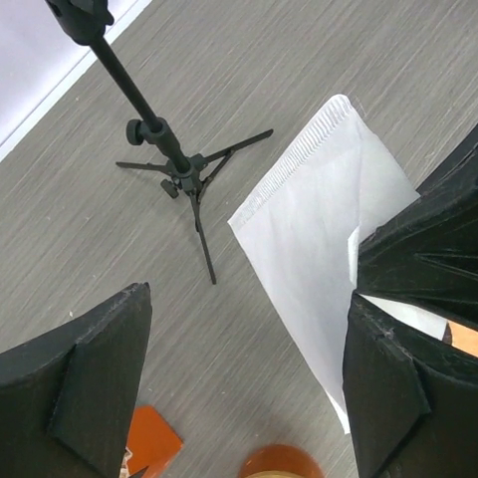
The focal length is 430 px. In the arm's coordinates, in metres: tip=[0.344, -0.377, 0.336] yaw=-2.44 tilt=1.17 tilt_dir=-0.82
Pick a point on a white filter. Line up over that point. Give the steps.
White filter: at (336, 188)
Going straight down, the gripper lands at: (282, 345)
Offset right in the picture ≈ 0.034 m
Offset up in the picture ≈ 0.029 m
Picture right, in the arm's axes = (cos(yaw), sin(yaw)) = (cos(-2.44), sin(-2.44)) = (-0.764, -0.645)
Picture up, in the arm's axes = (-sin(yaw), cos(yaw)) = (0.645, -0.764)
Move = offset right * picture right + offset up * picture up = 0.034 * (-0.764, -0.645) + 0.029 * (0.645, -0.764) = (-0.007, -0.044) m
Goal = tip + move = (0.344, -0.377) + (-0.007, -0.044) = (0.337, -0.421) m
Distance to move = sqrt((-0.007)^2 + (-0.044)^2) = 0.045 m
Already lined up (within 0.02 m)? 0.045 >= 0.02, so no
